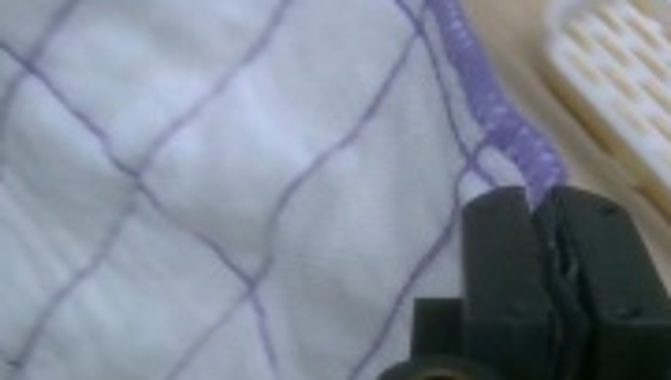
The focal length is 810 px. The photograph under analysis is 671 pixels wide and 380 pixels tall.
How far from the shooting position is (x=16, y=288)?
224 mm

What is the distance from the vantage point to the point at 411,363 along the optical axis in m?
0.073

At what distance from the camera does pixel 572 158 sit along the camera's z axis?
34.2 centimetres

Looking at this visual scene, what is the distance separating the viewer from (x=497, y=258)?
0.285 ft

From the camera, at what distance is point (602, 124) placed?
0.336 metres

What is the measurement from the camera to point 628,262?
0.083 m

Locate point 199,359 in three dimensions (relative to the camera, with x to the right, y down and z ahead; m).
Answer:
(-0.032, 0.041, 0.204)

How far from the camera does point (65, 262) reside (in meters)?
0.219

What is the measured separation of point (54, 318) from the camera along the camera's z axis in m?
0.220

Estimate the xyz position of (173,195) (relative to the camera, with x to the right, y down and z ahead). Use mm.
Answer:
(-39, 1, 208)

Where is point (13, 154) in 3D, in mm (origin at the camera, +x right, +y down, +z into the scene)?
(-82, -9, 224)

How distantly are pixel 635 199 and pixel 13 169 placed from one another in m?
0.233

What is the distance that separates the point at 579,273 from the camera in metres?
0.085
